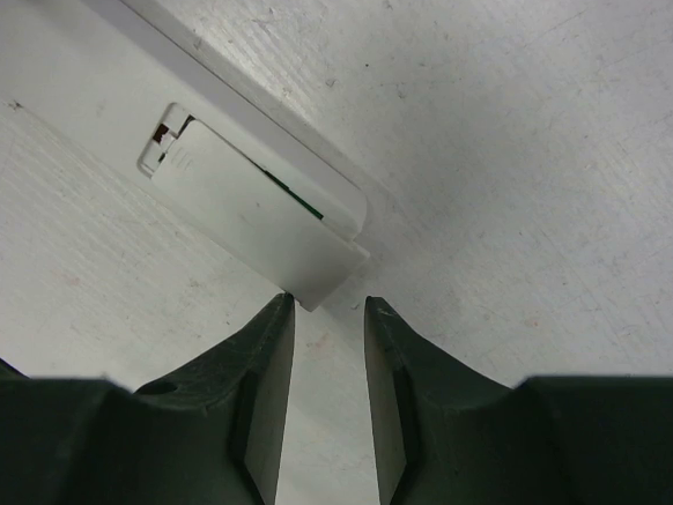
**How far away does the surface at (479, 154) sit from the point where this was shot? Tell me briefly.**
About 13.4cm.

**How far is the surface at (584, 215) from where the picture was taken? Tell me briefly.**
Depth: 13.8cm.

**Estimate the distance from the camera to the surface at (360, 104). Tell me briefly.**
Maybe 13.1cm.

